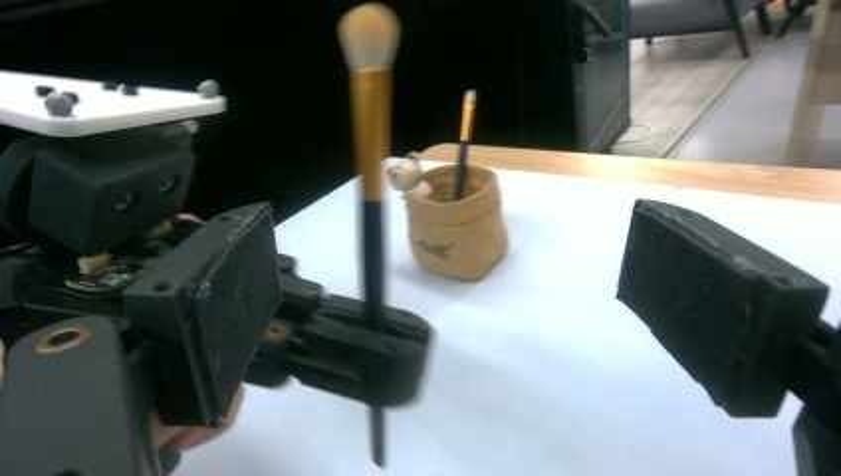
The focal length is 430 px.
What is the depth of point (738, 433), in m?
0.21
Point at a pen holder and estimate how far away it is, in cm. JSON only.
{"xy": [457, 229], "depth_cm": 33.1}
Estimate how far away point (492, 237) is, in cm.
34.6
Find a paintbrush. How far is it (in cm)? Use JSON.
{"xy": [469, 106], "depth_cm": 36.5}
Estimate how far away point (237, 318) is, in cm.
8.1
